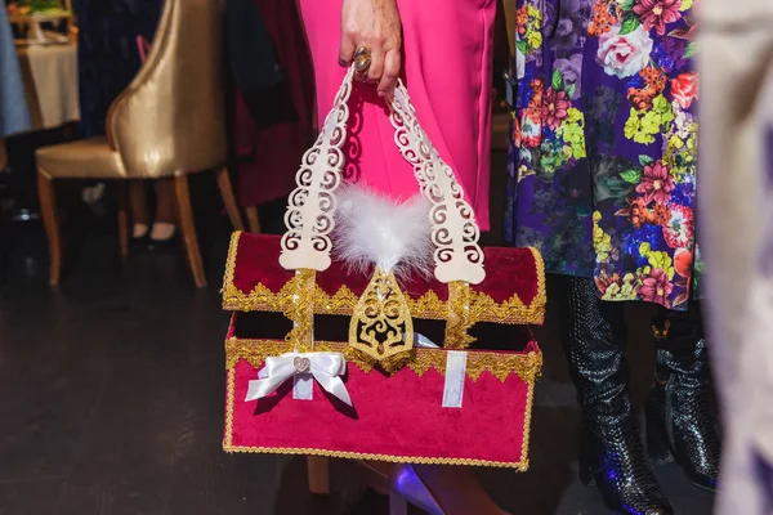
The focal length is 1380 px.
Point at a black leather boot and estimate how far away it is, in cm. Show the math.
Position in the image: (683, 399)
Edge pixels: (675, 312), (692, 482)
Span in the image = √((692 - 675)² + (482 - 312)²) = 171 px
True span ≈ 24.3 cm
Depth = focal length × true span / span in the image = 1380 × 24.3 / 171 = 196.1 cm
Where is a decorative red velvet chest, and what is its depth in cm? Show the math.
Position in the image: (378, 390)
Edge pixels: (226, 354), (537, 375)
Span in the image = √((537 - 226)² + (375 - 354)²) = 312 px
True span ≈ 34.9 cm
Depth = focal length × true span / span in the image = 1380 × 34.9 / 312 = 154.4 cm
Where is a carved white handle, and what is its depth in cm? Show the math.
Position in the image: (427, 174)
Edge pixels: (298, 174), (476, 223)
Span in the image = √((476 - 298)² + (223 - 174)²) = 185 px
True span ≈ 20.5 cm
Depth = focal length × true span / span in the image = 1380 × 20.5 / 185 = 152.9 cm
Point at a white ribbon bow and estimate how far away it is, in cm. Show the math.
Position in the image: (302, 366)
Edge pixels: (250, 381), (345, 370)
Span in the image = √((345 - 250)² + (381 - 370)²) = 96 px
True span ≈ 10.5 cm
Depth = focal length × true span / span in the image = 1380 × 10.5 / 96 = 150.9 cm
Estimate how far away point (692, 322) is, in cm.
191.9
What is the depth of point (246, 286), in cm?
153.7
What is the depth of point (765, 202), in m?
0.946
